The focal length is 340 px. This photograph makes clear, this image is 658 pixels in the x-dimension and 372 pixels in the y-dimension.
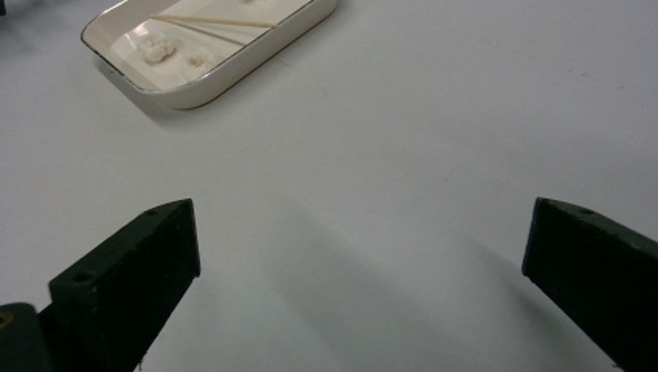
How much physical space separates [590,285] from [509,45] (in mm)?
141

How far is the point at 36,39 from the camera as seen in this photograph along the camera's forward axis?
296 mm

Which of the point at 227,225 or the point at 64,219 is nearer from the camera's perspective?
the point at 227,225

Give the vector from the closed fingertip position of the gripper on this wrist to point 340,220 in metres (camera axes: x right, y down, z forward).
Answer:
(-0.004, 0.007, 0.017)

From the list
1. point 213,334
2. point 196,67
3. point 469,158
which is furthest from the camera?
point 196,67

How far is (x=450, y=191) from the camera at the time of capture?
0.419ft

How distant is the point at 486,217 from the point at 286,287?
0.074 m

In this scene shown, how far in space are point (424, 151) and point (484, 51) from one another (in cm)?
7.3

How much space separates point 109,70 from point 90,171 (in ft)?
0.328

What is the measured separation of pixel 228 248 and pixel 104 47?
213 mm

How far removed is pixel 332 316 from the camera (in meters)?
0.109

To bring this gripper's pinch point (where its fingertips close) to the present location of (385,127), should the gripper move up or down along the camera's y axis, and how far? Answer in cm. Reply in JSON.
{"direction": "up", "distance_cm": 3.3}

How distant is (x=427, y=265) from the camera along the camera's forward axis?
11.2 cm

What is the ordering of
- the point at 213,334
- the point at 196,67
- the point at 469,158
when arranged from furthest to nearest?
the point at 196,67
the point at 469,158
the point at 213,334

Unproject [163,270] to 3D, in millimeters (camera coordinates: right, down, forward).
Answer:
(-36, 18, 73)

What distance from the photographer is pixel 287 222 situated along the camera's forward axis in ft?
0.437

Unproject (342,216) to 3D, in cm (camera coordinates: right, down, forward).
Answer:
(0.5, 1.2, 13.0)

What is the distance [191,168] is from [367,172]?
8.5 centimetres

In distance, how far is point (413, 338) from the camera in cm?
10.0

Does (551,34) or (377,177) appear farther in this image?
(551,34)

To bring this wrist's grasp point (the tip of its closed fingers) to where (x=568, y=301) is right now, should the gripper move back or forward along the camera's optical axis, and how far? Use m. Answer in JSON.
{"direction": "back", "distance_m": 0.037}

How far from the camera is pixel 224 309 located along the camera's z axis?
117 mm

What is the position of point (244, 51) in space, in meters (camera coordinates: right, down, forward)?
(-0.045, -0.072, 0.181)

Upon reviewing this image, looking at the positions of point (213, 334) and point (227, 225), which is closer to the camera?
point (213, 334)

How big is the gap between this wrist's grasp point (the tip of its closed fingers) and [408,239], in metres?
0.024

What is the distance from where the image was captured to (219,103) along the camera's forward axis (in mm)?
189

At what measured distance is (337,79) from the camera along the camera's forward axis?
0.590 feet
